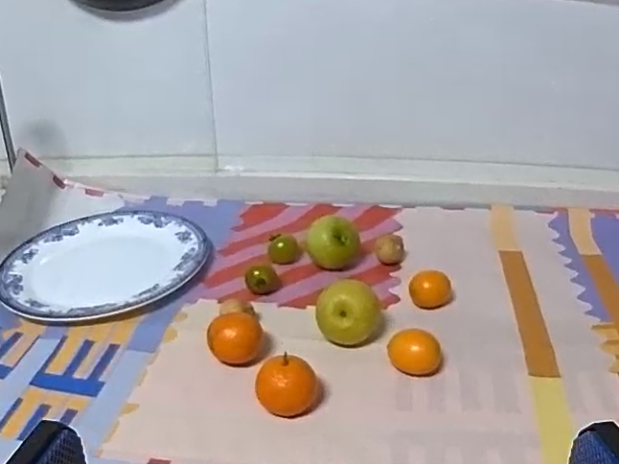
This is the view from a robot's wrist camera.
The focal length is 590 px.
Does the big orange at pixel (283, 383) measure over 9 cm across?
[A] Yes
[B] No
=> B
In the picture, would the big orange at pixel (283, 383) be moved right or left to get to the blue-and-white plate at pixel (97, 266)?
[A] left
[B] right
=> A
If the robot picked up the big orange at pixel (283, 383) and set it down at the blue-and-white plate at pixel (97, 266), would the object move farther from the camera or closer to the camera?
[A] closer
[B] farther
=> B
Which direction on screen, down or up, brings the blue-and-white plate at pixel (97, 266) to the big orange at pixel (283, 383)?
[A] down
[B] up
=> A
